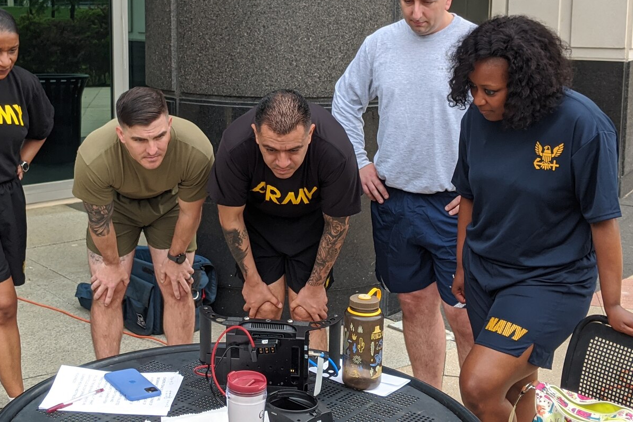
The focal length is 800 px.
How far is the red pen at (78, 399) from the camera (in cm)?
231.8
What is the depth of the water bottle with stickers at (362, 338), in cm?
249.2
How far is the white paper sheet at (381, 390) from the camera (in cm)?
252.7
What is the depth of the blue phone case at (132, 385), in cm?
244.5
